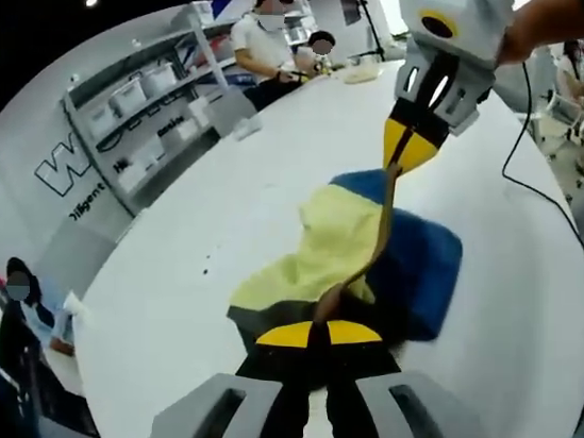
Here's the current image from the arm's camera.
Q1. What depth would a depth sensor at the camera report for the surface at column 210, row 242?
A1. Estimated at 41.9 centimeters.

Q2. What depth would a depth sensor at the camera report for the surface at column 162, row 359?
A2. Estimated at 25.6 centimeters.

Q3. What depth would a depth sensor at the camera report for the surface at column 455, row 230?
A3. Estimated at 23.6 centimeters.

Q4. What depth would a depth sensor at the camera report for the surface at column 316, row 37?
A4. Estimated at 151.6 centimeters.

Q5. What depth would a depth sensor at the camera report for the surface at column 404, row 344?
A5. Estimated at 17.5 centimeters.

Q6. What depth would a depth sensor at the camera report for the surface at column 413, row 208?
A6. Estimated at 29.0 centimeters.

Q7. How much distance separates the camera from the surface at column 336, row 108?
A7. The camera is 73.0 centimeters from the surface at column 336, row 108.

